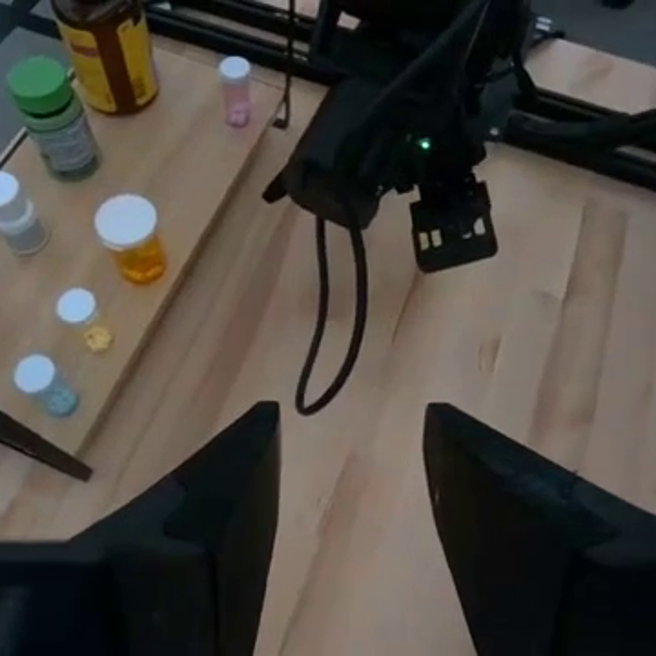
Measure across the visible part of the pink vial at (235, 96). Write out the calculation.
True size ≈ 6.4 cm
Edges: (235, 57), (235, 126)
Size in pixels = 126 − 57 = 69 px
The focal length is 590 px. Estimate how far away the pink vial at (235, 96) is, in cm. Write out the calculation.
Distance from the camera = focal length × true size / size in pixels = 590 × 6.4 / 69 = 54.7 cm
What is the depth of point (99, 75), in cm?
51.3
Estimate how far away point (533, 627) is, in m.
0.068
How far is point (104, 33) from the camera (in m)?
0.479
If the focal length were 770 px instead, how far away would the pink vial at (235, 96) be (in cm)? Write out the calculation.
Distance from the camera = focal length × true size / size in pixels = 770 × 6.4 / 69 = 71.4 cm
